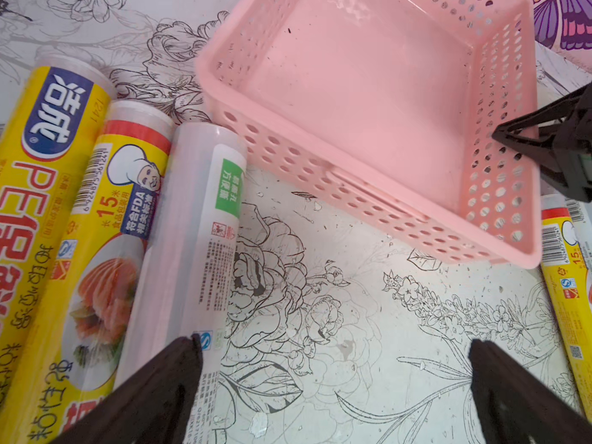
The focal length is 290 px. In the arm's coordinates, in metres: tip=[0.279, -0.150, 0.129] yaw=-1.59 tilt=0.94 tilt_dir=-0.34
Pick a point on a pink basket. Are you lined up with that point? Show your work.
Pink basket: pixel (365, 67)
Going straight down, the gripper lands at: (267, 339)
Offset right in the picture ~ 0.078 m
Offset up in the picture ~ 0.248 m
Picture right, in the arm's axes = (cos(yaw), sin(yaw)) = (cos(-1.59), sin(-1.59)) = (-0.019, -1.000)
Picture up, in the arm's axes = (-sin(yaw), cos(yaw)) = (1.000, -0.019)
Move = offset right * picture right + offset up * picture up = 0.078 * (-0.019, -1.000) + 0.248 * (1.000, -0.019) = (0.247, -0.083) m
Target = tip + move = (0.279, -0.150) + (0.247, -0.083) = (0.526, -0.233) m
Distance to move = sqrt(0.247**2 + (-0.083)**2) = 0.261 m
Lined up (within 0.02 m)? 0.261 >= 0.02, so no
